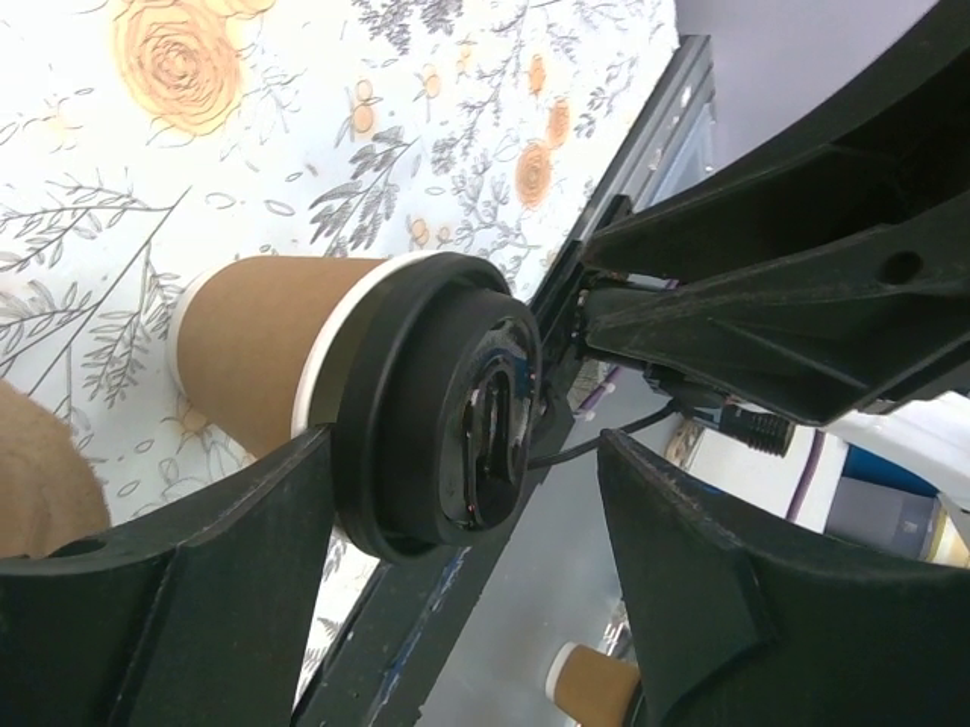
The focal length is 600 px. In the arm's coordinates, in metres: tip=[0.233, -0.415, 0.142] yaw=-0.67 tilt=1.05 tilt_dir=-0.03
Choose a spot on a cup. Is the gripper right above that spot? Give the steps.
Cup: at (267, 329)
Going straight down, the gripper lands at: (462, 439)
Offset right in the image ≈ -0.014 m
Offset up in the image ≈ 0.022 m
Image right, in the arm's axes = (cos(yaw), sin(yaw)) = (cos(-0.67), sin(-0.67)) = (0.784, -0.621)
Image up, in the arm's axes = (-sin(yaw), cos(yaw)) = (0.621, 0.784)
Move = offset right × image right + offset up × image up = -0.014 × (0.784, -0.621) + 0.022 × (0.621, 0.784) = (0.003, 0.026) m
New position = tip + move = (0.233, -0.415) + (0.003, 0.026) = (0.236, -0.389) m
Distance to move = √(0.003² + 0.026²) = 0.026 m
Lined up (within 0.02 m)? 0.026 ≥ 0.02, so no
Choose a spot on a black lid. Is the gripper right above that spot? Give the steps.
Black lid: at (435, 415)
Going straight down, the gripper lands at: (462, 439)
Offset right in the image ≈ -0.012 m
Offset up in the image ≈ 0.010 m
Image right, in the arm's axes = (cos(yaw), sin(yaw)) = (cos(-0.67), sin(-0.67)) = (0.784, -0.621)
Image up, in the arm's axes = (-sin(yaw), cos(yaw)) = (0.621, 0.784)
Move = offset right × image right + offset up × image up = -0.012 × (0.784, -0.621) + 0.010 × (0.621, 0.784) = (-0.003, 0.015) m
New position = tip + move = (0.233, -0.415) + (-0.003, 0.015) = (0.230, -0.400) m
Distance to move = √((-0.003)² + 0.015²) = 0.015 m
Lined up (within 0.02 m)? 0.015 < 0.02, so yes
